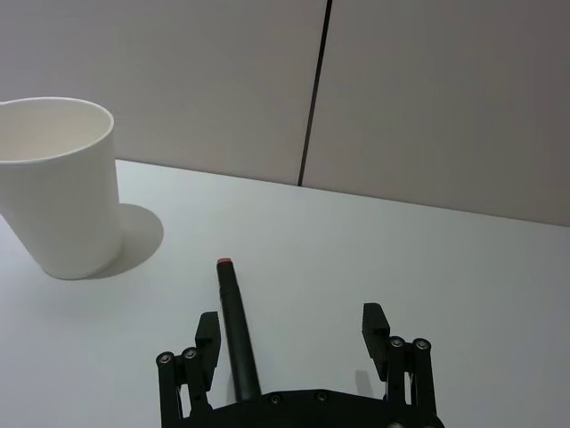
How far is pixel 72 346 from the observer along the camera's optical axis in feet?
0.807

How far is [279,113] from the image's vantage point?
35.1 cm

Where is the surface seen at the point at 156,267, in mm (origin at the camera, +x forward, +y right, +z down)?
(301, -109, 45)

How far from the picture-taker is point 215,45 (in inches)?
12.46

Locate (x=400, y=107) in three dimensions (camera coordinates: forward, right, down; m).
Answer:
(0.332, 0.112, -0.102)

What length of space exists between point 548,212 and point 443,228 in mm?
130

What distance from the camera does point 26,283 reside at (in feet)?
0.919

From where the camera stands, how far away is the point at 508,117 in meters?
0.325

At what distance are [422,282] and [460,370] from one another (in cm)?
7.8

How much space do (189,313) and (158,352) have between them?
3.6cm

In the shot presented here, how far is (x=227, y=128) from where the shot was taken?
1.208 feet

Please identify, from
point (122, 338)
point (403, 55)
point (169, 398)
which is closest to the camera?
point (169, 398)

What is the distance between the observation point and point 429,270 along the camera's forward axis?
1.068 feet

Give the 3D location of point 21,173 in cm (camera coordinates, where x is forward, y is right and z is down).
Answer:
(20.8, -15.6, -2.4)

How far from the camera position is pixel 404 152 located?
36.2cm

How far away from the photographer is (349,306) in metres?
0.290

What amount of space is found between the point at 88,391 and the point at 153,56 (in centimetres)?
28.4

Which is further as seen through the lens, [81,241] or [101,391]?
[81,241]

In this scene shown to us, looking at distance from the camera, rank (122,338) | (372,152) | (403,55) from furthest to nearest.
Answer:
(372,152) > (403,55) > (122,338)

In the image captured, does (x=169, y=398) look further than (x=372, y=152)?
No

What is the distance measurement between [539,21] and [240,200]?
0.982 ft

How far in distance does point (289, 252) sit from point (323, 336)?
0.085 m

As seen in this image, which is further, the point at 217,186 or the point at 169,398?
the point at 217,186
